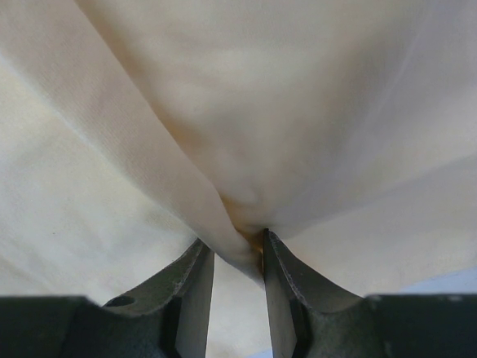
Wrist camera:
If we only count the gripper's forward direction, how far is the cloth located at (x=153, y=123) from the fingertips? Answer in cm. 0.7cm ahead.
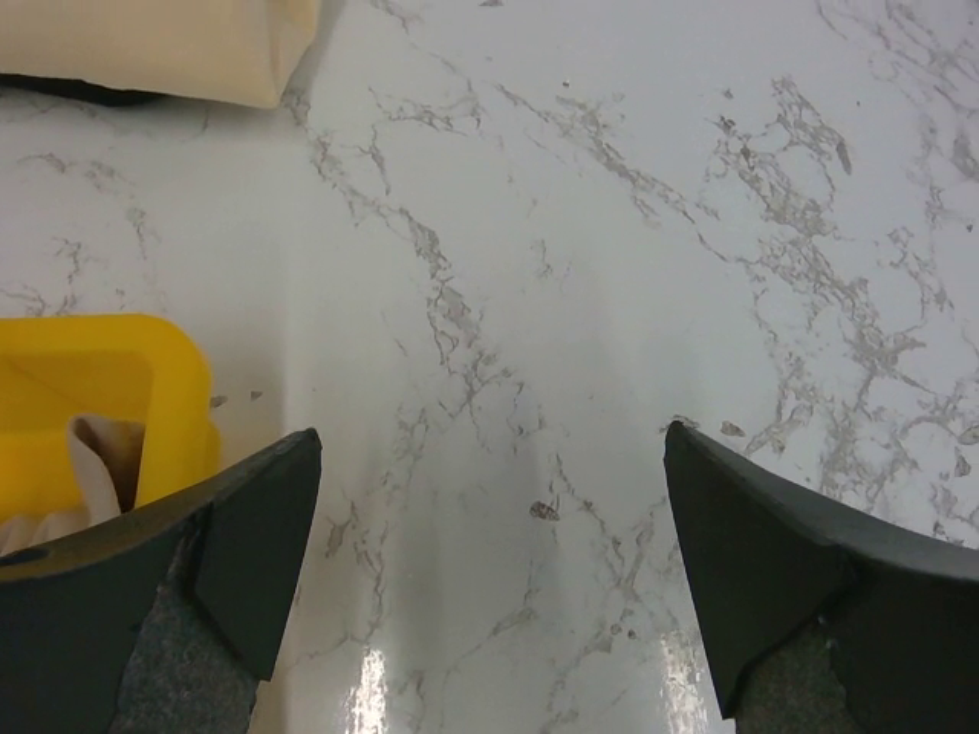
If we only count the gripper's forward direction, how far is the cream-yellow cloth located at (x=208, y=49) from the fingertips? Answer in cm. 14.8cm ahead.
